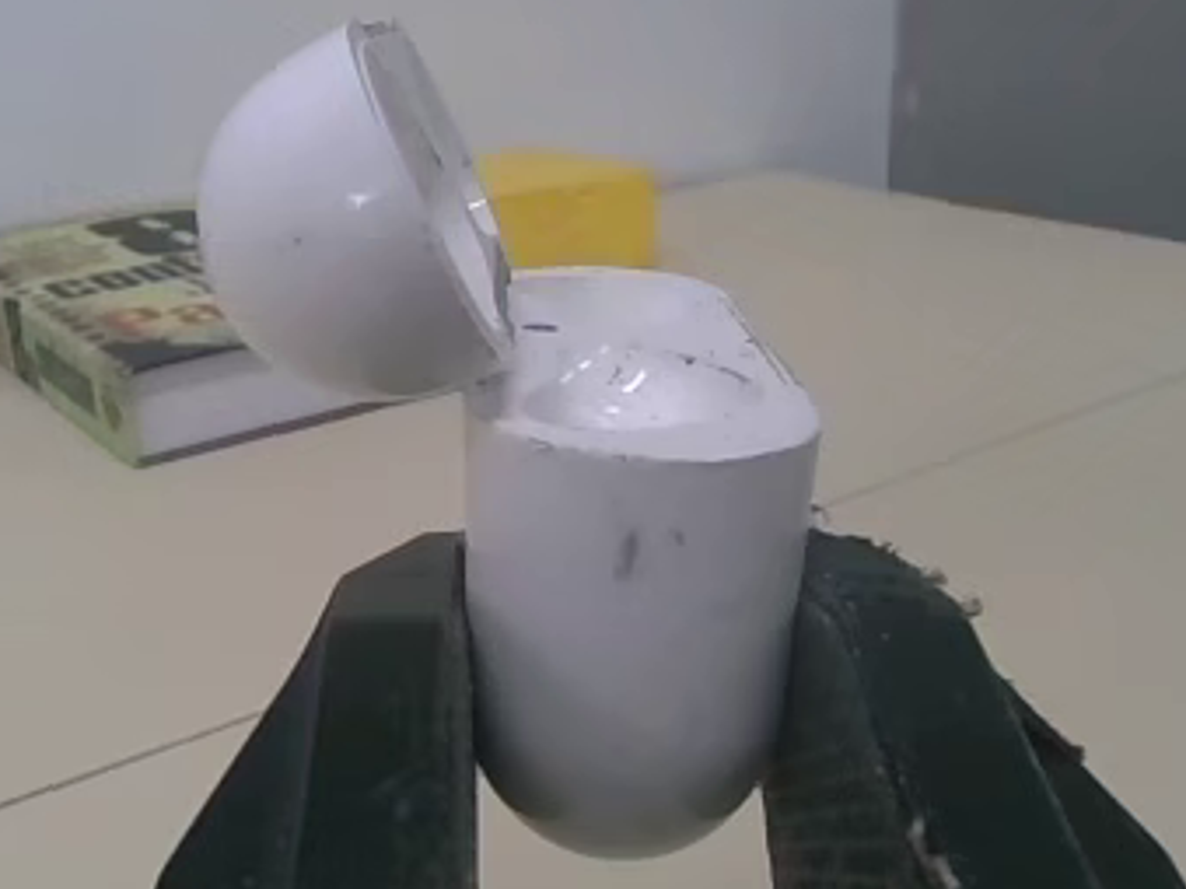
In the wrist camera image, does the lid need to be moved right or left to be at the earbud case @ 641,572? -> Right.
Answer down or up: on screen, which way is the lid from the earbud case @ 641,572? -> Up.
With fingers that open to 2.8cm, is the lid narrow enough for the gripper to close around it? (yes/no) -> Yes.
